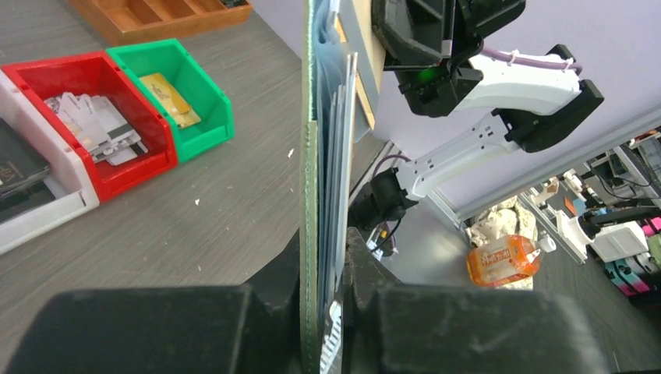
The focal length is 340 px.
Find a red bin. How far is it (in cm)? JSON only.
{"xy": [47, 76], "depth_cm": 42.3}
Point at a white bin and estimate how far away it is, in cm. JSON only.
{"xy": [35, 204], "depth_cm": 39.9}
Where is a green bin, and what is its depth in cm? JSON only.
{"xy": [206, 97], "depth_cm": 57.1}
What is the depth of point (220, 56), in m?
0.71
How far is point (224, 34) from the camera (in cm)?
75.8
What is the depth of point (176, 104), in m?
0.57
